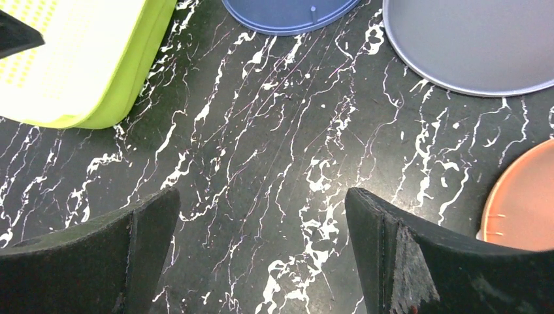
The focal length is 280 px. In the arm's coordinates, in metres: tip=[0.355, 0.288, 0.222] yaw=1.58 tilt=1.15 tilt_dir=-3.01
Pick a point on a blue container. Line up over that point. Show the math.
Blue container: pixel (279, 17)
Going straight down, the gripper lands at: (312, 215)
Gap right in the image ≈ -0.028 m
Gap up in the image ≈ 0.258 m
Image right, in the arm's axes = (cos(yaw), sin(yaw)) = (cos(1.58), sin(1.58)) = (-0.009, 1.000)
Image up, in the arm's axes = (-sin(yaw), cos(yaw)) = (-1.000, -0.009)
Move = gap right × image right + gap up × image up = -0.028 × (-0.009, 1.000) + 0.258 × (-1.000, -0.009) = (-0.258, -0.030) m
Target = tip + move = (0.355, 0.288) + (-0.258, -0.030) = (0.097, 0.258) m
Distance to move = √((-0.258)² + (-0.030)²) = 0.260 m
Lined up before the move (within 0.02 m)? 0.260 ≥ 0.02, so no
